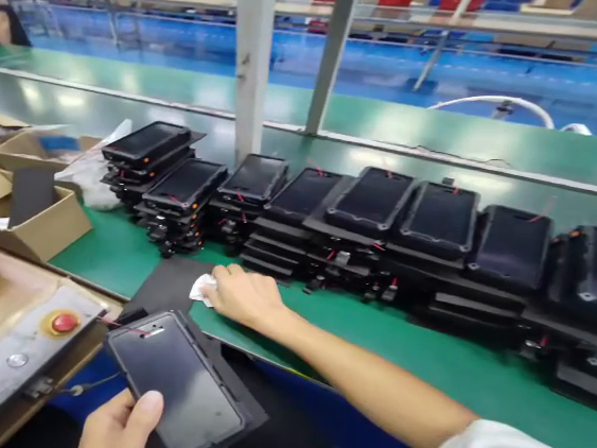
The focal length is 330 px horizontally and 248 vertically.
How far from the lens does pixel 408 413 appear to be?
337mm

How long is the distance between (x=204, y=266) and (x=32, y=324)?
299 mm

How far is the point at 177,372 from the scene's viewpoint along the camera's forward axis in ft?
0.93

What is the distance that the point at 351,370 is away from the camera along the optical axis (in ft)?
1.23

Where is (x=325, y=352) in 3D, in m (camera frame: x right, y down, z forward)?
(0.029, 0.201, 0.396)

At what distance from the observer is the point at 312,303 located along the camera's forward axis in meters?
0.58

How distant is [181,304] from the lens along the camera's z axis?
1.653ft

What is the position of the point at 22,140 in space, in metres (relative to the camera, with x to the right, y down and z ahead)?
(-0.635, -0.262, 0.668)

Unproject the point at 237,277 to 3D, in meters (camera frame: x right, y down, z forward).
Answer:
(-0.094, 0.107, 0.491)

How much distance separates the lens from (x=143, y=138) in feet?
1.82

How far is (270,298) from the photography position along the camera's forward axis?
46.5cm

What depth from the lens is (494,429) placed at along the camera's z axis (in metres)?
0.32

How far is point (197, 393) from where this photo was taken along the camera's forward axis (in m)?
0.28

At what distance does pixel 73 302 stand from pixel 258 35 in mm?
565
